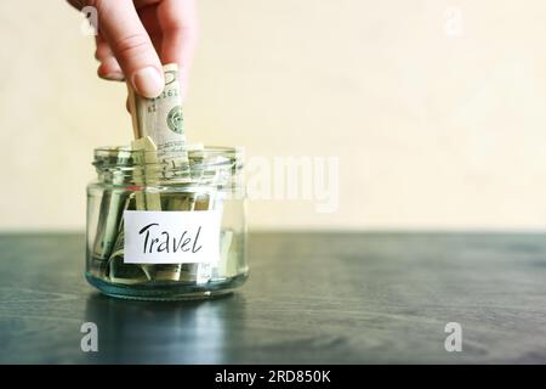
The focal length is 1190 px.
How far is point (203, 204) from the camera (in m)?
0.670
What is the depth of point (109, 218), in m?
0.677
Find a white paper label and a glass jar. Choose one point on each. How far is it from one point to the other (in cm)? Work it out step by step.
White paper label: at (171, 237), depth ≈ 64.8 cm
Glass jar: at (166, 224), depth ≈ 65.3 cm
Difference in the image plane ≈ 0.8 cm
Depth difference = 65.3 - 64.8 = 0.5 cm
Straight-line distance = sqrt(difference in the image plane^2 + depth difference^2) = sqrt(0.8^2 + 0.5^2) = 0.9 cm
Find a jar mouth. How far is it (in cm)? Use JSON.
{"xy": [170, 164], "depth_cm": 65.9}
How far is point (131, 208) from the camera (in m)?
0.667
